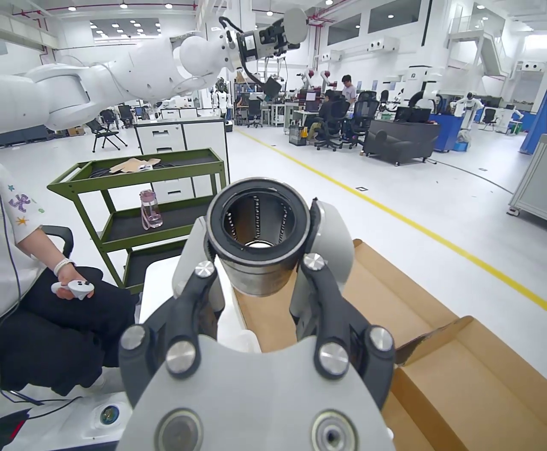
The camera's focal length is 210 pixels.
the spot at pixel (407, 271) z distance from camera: 50 inches
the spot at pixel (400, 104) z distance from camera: 122 inches
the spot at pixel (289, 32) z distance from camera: 15 inches
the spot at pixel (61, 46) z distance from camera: 192 inches
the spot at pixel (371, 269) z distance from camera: 23 inches
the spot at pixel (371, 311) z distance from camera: 16 inches
